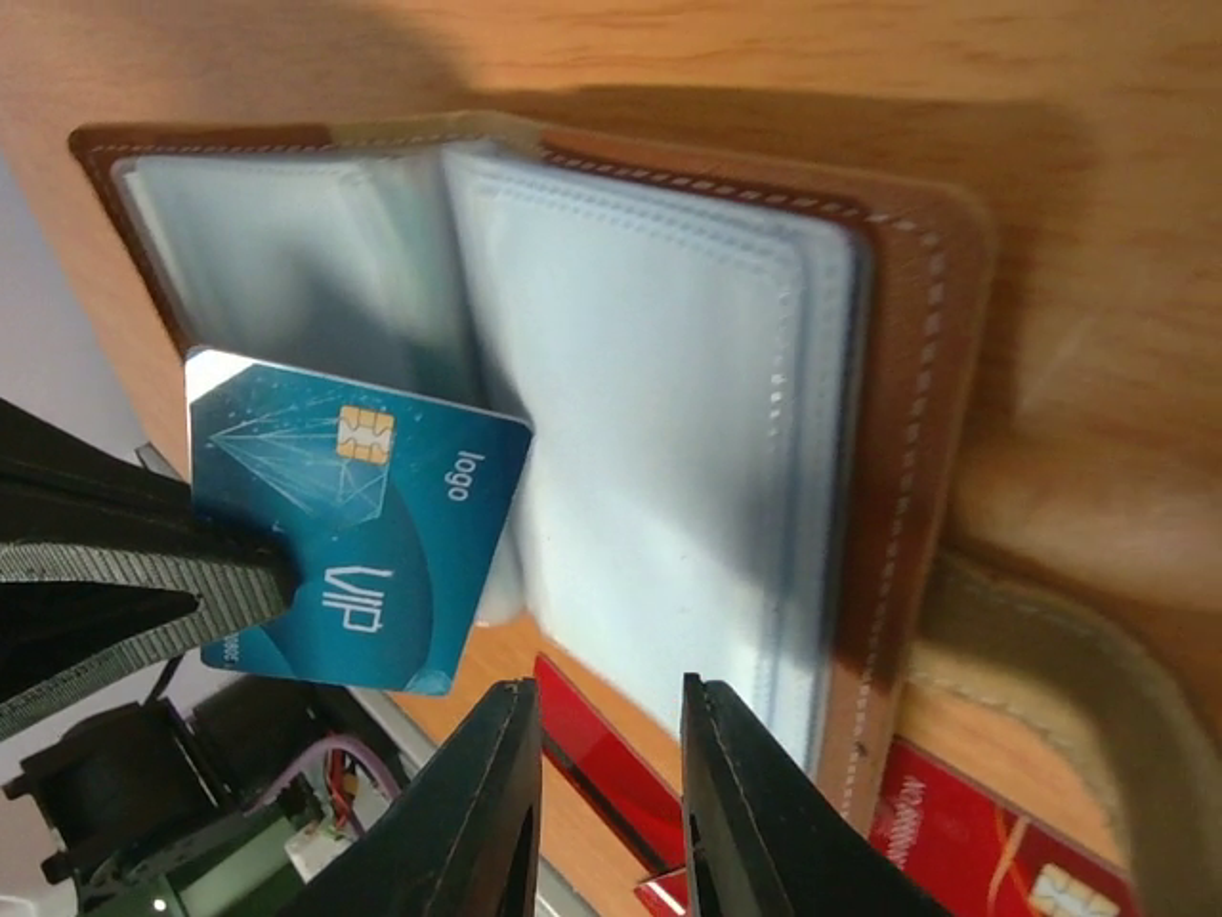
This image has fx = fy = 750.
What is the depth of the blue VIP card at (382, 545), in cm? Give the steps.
Actual size: about 5.3 cm
Edges: (196, 504), (487, 569)
Size in pixels = sqrt((487 - 196)^2 + (569 - 504)^2) = 298 px
Distance = focal length * actual size / size in pixels = 750 * 5.3 / 298 = 13.3 cm
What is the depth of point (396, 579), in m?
0.14
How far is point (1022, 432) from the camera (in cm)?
7.3
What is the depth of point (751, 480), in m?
0.09
